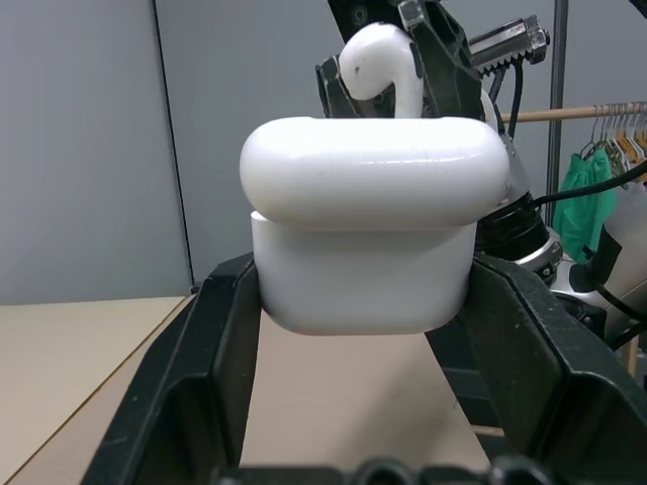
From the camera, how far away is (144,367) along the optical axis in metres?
0.062

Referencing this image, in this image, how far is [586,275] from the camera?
1.050 feet

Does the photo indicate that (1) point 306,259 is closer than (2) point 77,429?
Yes

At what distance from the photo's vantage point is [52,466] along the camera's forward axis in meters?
0.336

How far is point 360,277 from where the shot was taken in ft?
0.282

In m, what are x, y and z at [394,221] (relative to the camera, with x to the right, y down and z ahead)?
(0.013, -0.004, 0.074)

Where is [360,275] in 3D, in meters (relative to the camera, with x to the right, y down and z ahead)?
(0.008, 0.007, 0.086)

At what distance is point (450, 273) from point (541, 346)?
0.080ft

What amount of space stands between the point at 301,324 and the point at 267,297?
0.010m

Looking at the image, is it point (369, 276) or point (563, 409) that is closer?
point (563, 409)

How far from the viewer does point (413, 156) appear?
0.230 ft

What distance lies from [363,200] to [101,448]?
0.055m

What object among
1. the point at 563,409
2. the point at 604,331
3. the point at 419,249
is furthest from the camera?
the point at 604,331

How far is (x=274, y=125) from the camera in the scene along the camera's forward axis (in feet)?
0.237

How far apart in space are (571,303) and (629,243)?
6.0 cm

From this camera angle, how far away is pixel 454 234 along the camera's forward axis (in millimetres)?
81

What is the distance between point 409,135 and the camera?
0.072 metres

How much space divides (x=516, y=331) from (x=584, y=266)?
319 mm

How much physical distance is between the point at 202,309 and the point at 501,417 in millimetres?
58

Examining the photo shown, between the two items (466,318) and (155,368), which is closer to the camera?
(155,368)

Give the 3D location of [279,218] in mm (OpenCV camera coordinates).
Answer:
(-8, -5, 75)

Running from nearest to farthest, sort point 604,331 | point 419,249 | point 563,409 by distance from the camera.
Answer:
point 563,409
point 419,249
point 604,331

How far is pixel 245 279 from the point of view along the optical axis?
8.2 centimetres
